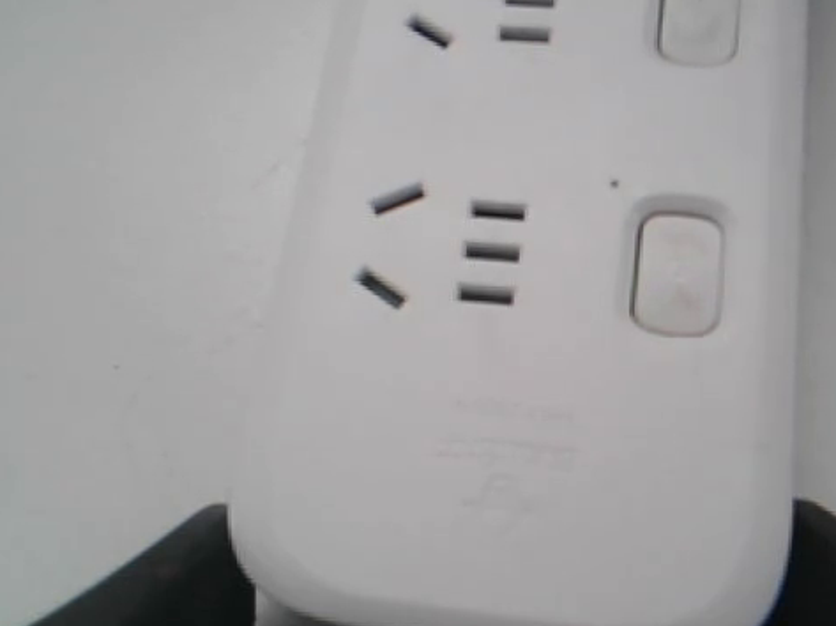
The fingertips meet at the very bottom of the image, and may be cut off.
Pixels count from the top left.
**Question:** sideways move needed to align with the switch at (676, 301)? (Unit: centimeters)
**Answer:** right: 1.9 cm

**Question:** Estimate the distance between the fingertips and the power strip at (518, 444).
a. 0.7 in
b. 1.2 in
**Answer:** b.

